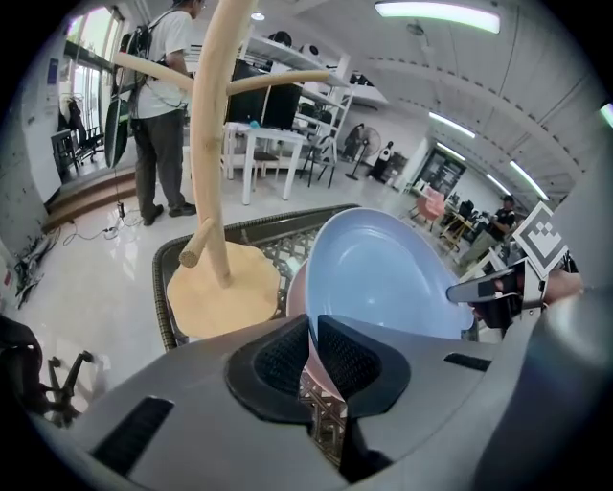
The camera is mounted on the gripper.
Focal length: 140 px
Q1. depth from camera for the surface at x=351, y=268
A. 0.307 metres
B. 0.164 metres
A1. B

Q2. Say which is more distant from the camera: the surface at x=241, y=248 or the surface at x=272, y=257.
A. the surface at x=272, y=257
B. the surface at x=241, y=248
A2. A

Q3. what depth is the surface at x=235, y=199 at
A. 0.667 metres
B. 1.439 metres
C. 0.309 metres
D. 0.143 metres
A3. B

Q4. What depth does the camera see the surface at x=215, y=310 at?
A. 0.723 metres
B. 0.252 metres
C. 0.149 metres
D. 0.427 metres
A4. C

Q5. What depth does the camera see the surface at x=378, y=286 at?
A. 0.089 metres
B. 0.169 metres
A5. B

